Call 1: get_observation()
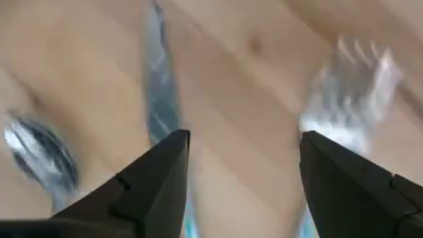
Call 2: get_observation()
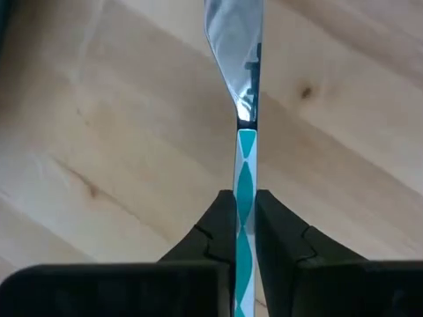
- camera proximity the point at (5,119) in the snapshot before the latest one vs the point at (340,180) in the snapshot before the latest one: the point at (340,180) in the snapshot before the latest one
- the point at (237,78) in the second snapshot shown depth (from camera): 9.5 cm
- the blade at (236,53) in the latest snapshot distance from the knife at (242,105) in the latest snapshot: 1.7 cm
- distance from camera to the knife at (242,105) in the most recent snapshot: 9.5 cm
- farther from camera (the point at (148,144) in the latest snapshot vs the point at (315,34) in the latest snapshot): the point at (148,144) in the latest snapshot
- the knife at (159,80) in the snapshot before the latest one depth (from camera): 17.2 cm
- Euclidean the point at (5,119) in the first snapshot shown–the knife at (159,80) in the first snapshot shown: 9.6 cm
